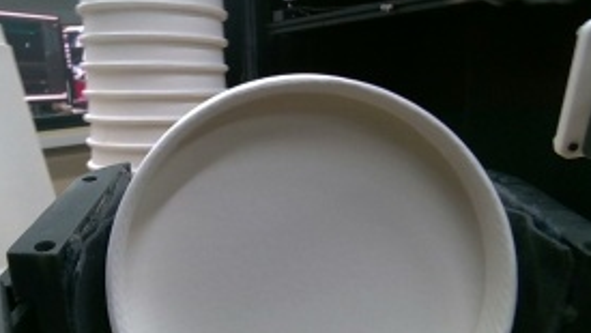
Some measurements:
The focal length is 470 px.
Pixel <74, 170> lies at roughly 160.2 centimeters from the camera.
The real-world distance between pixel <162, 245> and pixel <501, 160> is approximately 119.4 centimeters.
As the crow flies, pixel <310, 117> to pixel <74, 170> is 171.4 centimeters.
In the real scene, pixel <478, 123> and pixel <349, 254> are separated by 118.5 centimeters, point to point.
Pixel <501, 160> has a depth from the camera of 116.2 centimeters.
